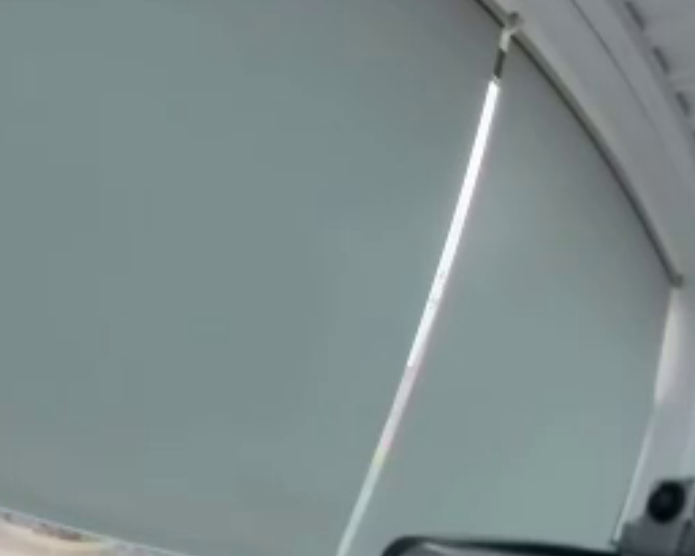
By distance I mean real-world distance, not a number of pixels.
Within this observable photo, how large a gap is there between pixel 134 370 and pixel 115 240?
0.22 meters

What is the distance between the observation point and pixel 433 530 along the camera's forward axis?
0.94 meters

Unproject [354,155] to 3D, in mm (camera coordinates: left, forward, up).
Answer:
(-17, 939, 271)

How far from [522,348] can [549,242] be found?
0.38 m

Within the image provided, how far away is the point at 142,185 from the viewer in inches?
26.69

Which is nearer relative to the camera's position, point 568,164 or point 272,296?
point 272,296

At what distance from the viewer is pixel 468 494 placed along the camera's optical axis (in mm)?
1023

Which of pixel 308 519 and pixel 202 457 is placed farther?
pixel 308 519

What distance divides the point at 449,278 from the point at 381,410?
1.262ft

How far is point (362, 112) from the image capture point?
0.97m

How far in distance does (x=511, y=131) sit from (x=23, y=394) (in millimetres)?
1440

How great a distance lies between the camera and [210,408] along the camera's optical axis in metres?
0.67

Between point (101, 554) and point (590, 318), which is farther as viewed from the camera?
point (590, 318)

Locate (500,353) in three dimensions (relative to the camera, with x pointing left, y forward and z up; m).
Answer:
(-0.440, 1.143, -0.200)

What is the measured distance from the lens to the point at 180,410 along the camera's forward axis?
0.64 m

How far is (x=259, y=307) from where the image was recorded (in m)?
0.76

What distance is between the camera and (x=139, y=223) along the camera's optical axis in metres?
0.67

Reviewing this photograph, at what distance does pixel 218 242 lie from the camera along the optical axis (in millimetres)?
737

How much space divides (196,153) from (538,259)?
41.29 inches

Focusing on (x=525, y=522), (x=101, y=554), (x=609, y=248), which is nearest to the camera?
(x=101, y=554)

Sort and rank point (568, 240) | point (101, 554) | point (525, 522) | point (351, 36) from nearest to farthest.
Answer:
1. point (101, 554)
2. point (351, 36)
3. point (525, 522)
4. point (568, 240)

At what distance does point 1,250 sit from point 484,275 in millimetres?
1093

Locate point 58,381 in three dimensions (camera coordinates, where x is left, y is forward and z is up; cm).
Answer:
(46.0, 54.1, -14.1)
